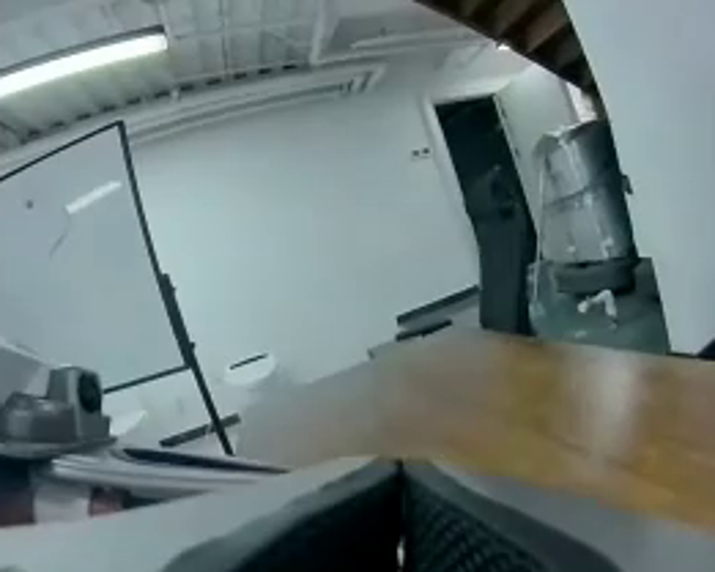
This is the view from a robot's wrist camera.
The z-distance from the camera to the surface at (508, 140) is 383.4 centimeters.
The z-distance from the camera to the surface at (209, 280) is 334.7 centimeters.
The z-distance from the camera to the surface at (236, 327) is 340.1 centimeters.
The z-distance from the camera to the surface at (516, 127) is 375.5 centimeters.
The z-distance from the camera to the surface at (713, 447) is 28.2 centimeters.
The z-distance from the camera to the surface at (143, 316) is 134.6 centimeters.
